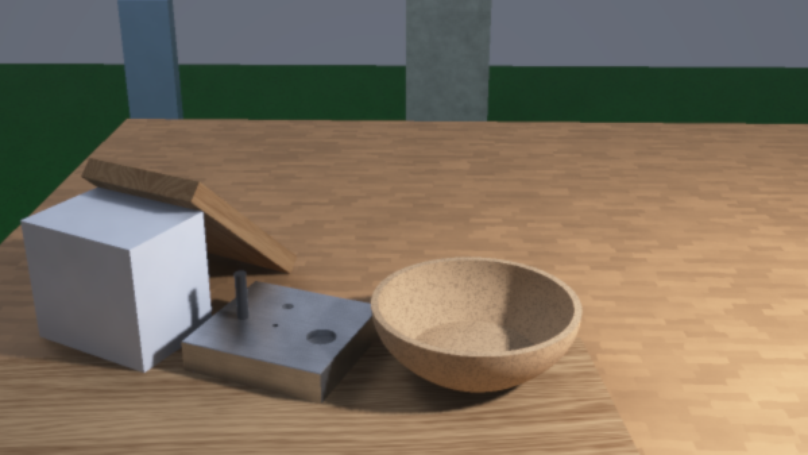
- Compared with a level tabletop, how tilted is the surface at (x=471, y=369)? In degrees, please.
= 75
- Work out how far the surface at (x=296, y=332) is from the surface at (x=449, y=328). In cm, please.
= 10.2
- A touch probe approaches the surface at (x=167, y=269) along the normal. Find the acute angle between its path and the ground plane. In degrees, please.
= 0
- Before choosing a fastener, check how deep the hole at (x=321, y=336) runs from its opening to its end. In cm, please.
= 0.5
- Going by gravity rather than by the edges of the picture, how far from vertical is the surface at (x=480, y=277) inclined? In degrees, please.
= 18
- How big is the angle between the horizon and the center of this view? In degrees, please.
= 24
